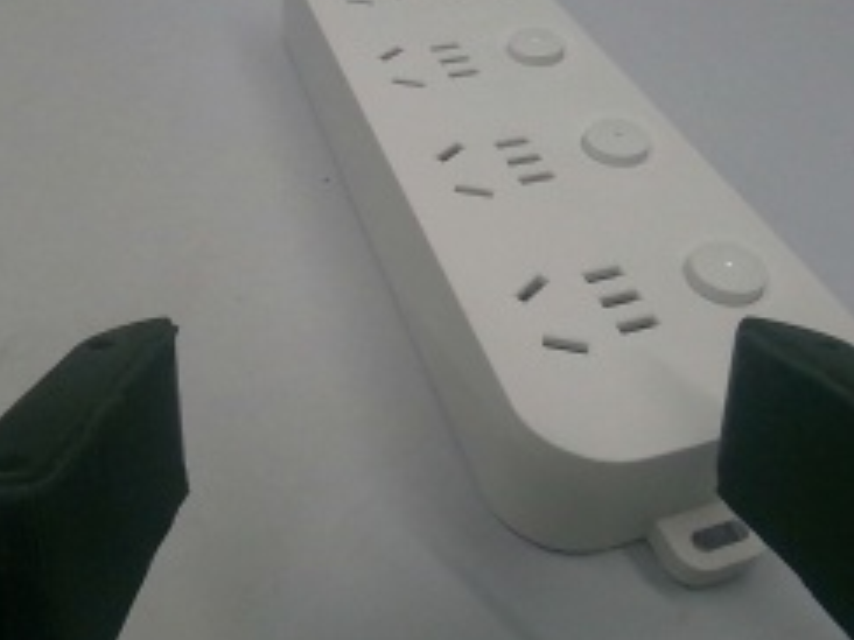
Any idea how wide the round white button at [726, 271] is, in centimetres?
Approximately 1.4cm
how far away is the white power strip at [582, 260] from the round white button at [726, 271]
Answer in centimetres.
Approximately 2.6cm
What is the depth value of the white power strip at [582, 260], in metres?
Approximately 0.142m
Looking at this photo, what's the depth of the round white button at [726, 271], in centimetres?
Approximately 13.8cm
